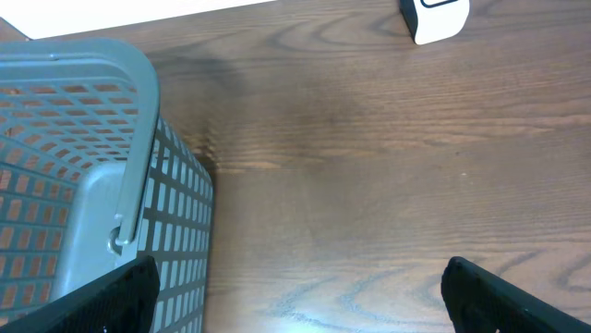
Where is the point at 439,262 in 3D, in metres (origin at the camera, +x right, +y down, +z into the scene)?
(0.210, 0.141, 0.443)

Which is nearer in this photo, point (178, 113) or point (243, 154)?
point (243, 154)

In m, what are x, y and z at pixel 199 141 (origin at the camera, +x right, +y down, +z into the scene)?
(-0.175, -0.046, 0.532)

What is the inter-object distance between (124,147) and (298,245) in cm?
29.7

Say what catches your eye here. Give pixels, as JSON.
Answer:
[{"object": "grey mesh basket", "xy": [83, 166]}]

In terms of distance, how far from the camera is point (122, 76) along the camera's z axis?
0.893 feet

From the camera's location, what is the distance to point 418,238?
0.46 meters

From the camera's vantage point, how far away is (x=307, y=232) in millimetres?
472

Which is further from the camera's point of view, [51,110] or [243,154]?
[243,154]

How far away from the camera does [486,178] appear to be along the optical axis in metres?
0.47

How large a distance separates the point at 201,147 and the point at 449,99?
43.6 cm

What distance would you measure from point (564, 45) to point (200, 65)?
0.66 m

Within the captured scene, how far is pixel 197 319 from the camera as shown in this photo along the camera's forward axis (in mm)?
398

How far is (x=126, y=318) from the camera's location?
0.276 ft

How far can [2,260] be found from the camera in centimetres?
37.2

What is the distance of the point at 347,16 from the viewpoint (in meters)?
0.58

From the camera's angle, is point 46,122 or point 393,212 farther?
point 393,212

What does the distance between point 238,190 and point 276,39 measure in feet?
0.98
